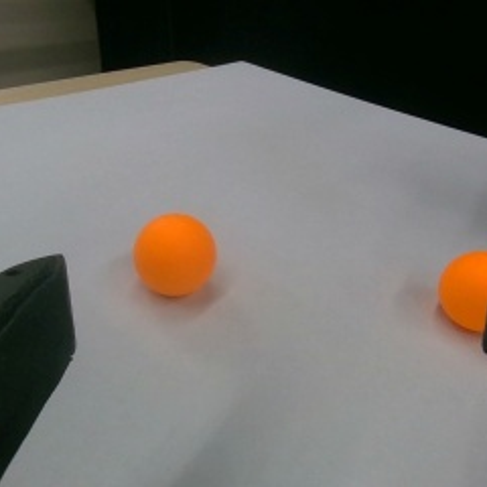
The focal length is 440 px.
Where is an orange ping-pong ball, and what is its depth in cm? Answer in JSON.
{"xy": [175, 244], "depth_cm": 20.0}
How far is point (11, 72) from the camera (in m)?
1.490
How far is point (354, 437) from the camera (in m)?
0.171
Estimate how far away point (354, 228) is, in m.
0.297
